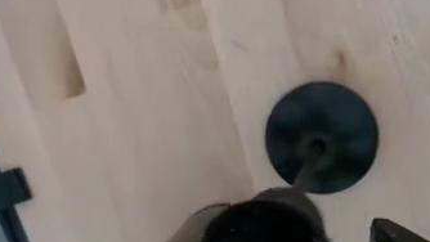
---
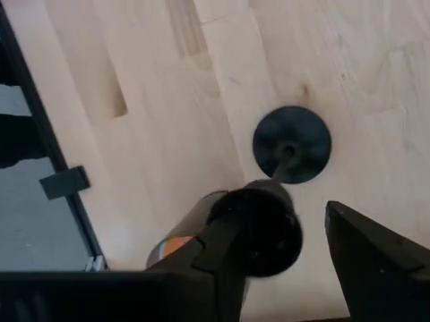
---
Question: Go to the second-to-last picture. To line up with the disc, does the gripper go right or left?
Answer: right

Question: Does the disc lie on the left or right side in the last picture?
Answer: right

